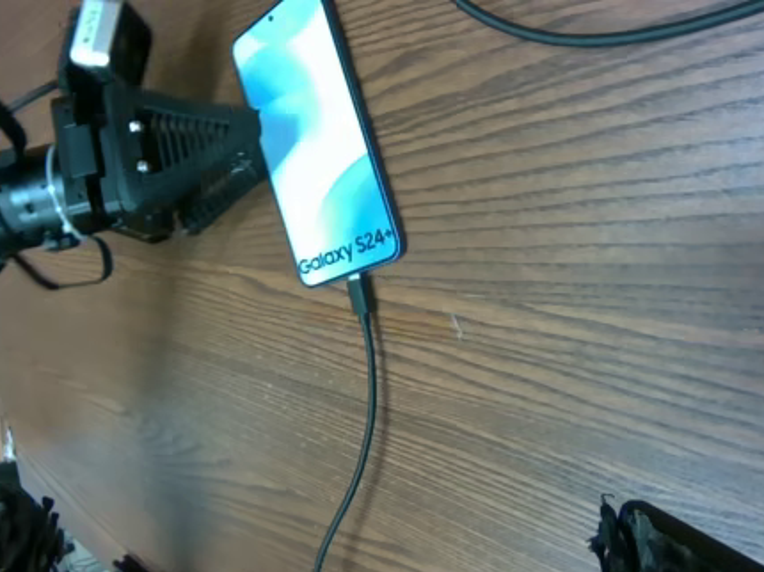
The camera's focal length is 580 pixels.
left or right from the gripper to the phone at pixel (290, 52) - Left.
remaining stroke from the jaw tips to the phone - 29cm.
